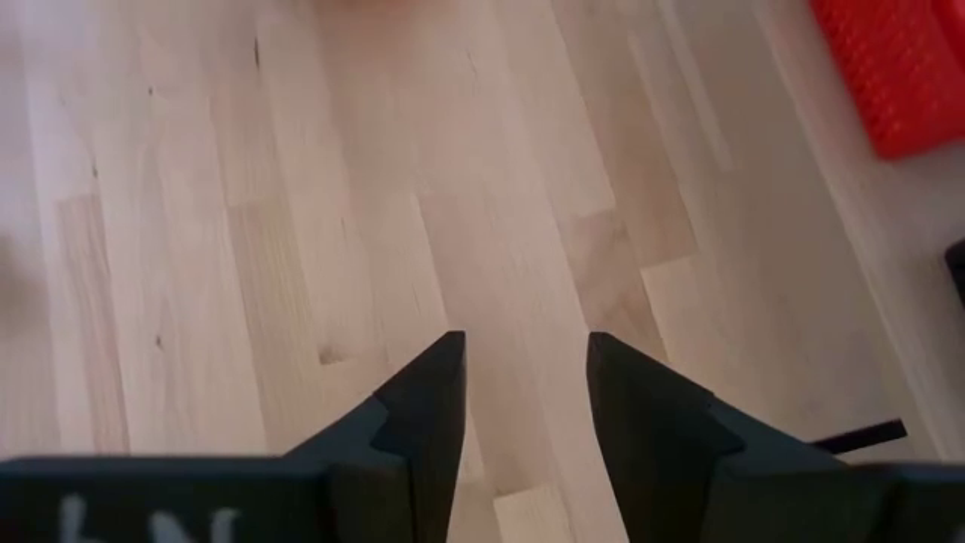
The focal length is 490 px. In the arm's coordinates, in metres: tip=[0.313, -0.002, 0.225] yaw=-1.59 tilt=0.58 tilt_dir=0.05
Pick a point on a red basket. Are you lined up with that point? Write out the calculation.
Red basket: at (896, 38)
Where the gripper would land: (515, 374)
Offset right in the picture ≈ 0.141 m
Offset up in the picture ≈ 0.118 m
Picture right, in the arm's axes = (cos(yaw), sin(yaw)) = (cos(-1.59), sin(-1.59)) = (-0.019, -1.000)
Picture up, in the arm's axes = (-sin(yaw), cos(yaw)) = (1.000, -0.019)
Move = offset right × picture right + offset up × picture up = 0.141 × (-0.019, -1.000) + 0.118 × (1.000, -0.019) = (0.115, -0.143) m
Goal = tip + move = (0.313, -0.002) + (0.115, -0.143) = (0.428, -0.145) m
Length of the move = √(0.115² + (-0.143)²) = 0.184 m
Lined up (within 0.02 m)? 0.184 ≥ 0.02, so no
